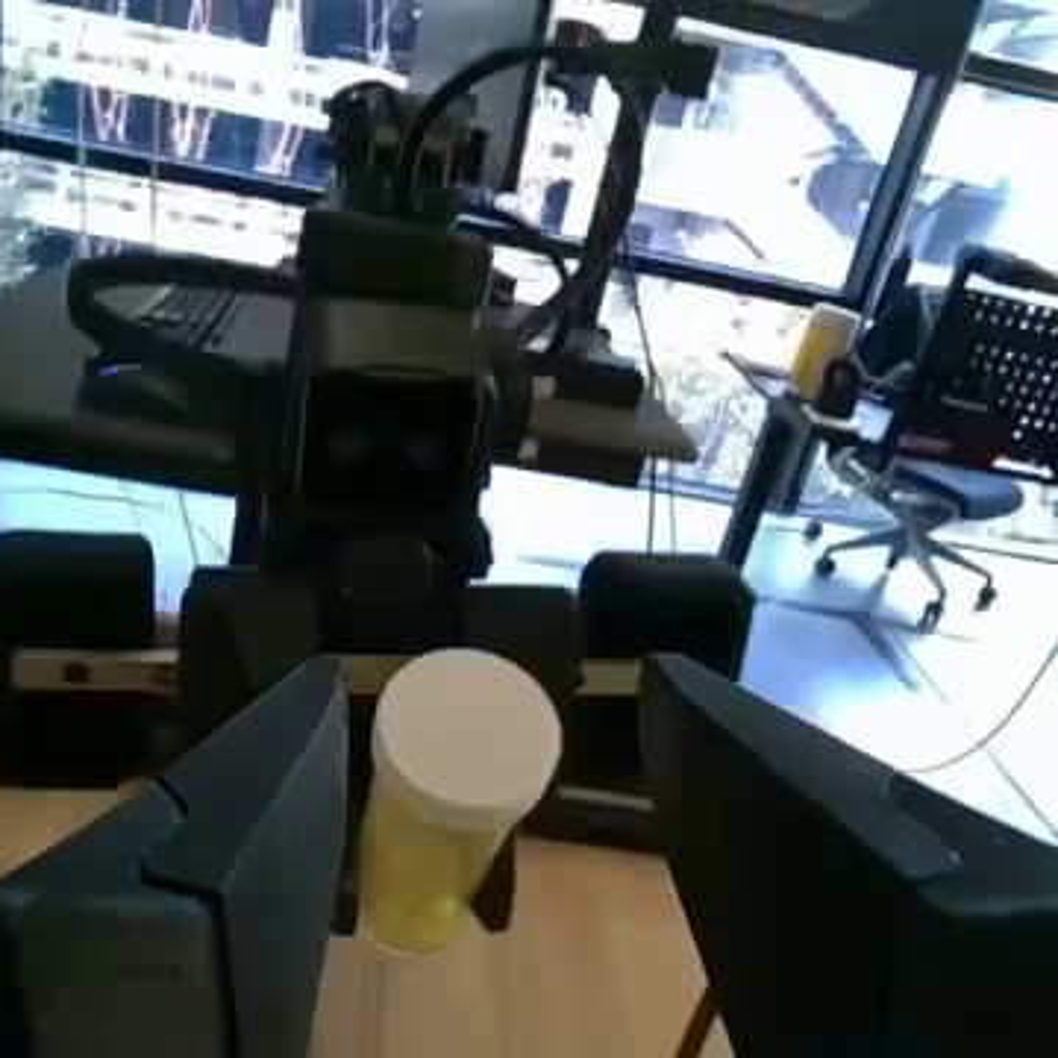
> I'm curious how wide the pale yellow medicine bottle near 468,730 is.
around 2.2 centimeters
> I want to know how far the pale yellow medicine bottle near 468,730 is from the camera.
around 12.7 centimeters
